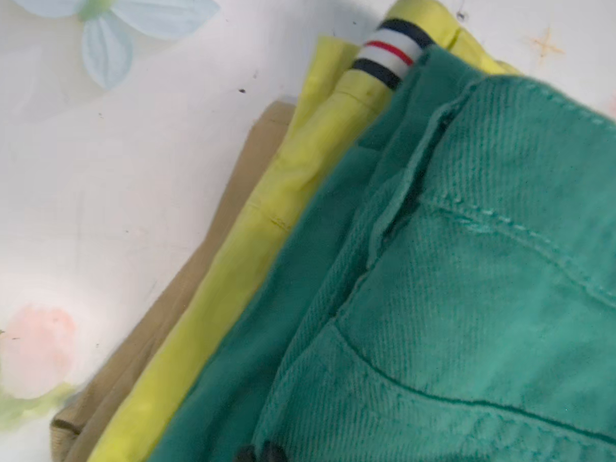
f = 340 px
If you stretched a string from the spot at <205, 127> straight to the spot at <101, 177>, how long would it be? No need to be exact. 65 mm
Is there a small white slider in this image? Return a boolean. false
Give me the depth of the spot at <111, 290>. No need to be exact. 172 mm
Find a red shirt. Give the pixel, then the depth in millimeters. not found
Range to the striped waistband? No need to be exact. 143 mm
